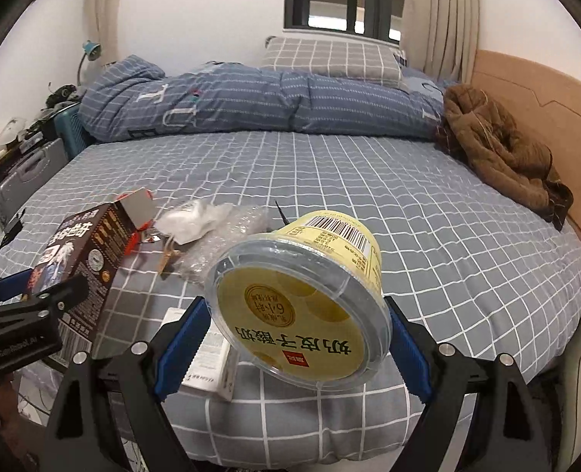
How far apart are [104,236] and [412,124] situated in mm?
976

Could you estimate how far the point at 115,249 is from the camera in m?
0.163

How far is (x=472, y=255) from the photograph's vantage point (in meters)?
0.308

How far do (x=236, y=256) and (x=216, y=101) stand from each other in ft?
2.605

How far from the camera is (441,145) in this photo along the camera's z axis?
75.8 centimetres

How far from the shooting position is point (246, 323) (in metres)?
0.104

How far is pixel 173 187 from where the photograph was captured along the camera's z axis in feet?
1.487

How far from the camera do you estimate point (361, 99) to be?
698mm

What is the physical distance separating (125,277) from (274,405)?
256 millimetres

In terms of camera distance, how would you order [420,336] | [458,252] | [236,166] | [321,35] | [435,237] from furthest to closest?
[321,35] > [236,166] > [435,237] > [458,252] > [420,336]

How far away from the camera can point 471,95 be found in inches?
22.48

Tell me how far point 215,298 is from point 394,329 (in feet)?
0.270

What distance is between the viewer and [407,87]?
0.725 meters

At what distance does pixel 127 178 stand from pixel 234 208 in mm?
420

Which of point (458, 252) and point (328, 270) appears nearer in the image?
point (328, 270)

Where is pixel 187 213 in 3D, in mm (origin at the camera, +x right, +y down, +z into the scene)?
(-140, -31, 301)

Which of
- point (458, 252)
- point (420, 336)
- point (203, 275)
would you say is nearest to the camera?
point (420, 336)

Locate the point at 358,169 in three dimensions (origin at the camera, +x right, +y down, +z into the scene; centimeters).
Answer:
(16.5, -16.2, 54.6)

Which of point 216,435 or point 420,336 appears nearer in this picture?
point 420,336

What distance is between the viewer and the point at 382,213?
394mm

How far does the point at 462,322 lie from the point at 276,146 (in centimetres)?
63.1

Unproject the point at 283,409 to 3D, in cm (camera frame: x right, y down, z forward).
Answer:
(-0.6, 14.7, 16.2)

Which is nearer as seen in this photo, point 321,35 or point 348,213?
point 348,213
